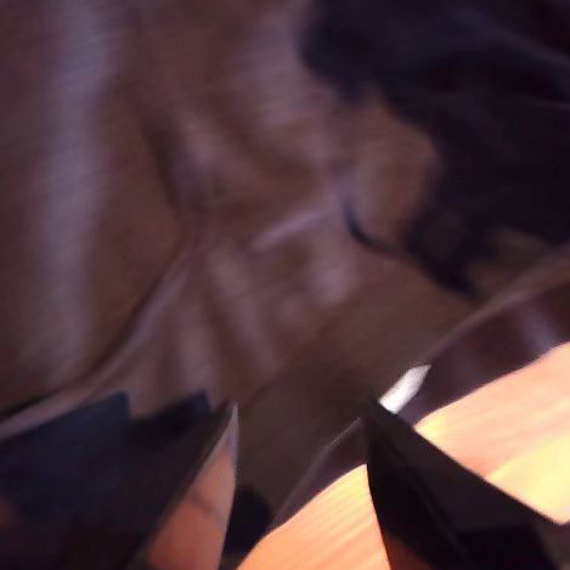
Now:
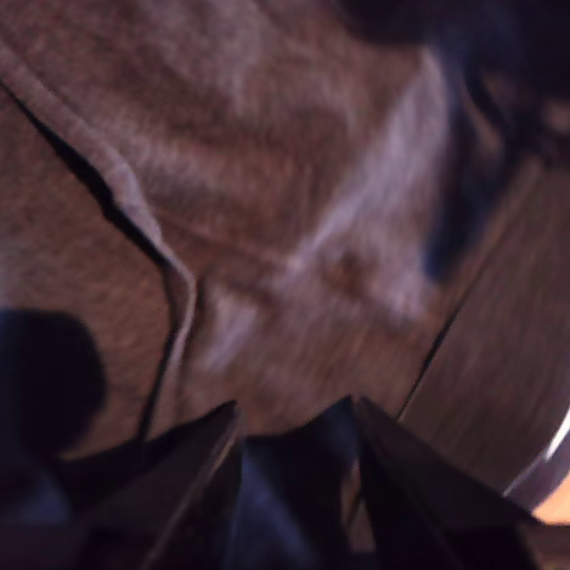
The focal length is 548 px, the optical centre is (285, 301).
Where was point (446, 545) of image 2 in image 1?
on the gripper
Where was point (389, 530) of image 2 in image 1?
on the gripper
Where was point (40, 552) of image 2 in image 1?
on the gripper
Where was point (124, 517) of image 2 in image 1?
on the gripper
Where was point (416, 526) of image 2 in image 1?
on the gripper
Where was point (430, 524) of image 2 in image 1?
on the gripper
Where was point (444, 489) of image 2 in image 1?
on the gripper
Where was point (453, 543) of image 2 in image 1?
on the gripper
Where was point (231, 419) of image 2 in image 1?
on the gripper
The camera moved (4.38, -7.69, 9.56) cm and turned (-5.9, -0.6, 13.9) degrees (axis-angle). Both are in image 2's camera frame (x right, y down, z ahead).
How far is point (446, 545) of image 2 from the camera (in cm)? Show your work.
Same point in image 1: it moves with the camera, so can't triangulate
Estimated depth: about 7.6 cm
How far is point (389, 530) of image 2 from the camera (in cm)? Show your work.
Same point in image 1: it moves with the camera, so can't triangulate
Estimated depth: about 10.4 cm
